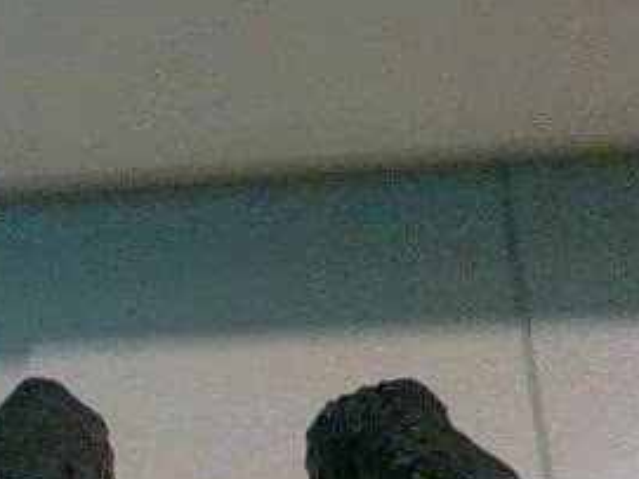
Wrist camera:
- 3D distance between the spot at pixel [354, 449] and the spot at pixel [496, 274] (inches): 25.0
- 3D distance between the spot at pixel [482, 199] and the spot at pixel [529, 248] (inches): 2.0
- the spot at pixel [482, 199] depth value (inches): 29.0
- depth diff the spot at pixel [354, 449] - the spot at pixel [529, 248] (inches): -24.8
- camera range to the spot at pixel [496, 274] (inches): 28.1
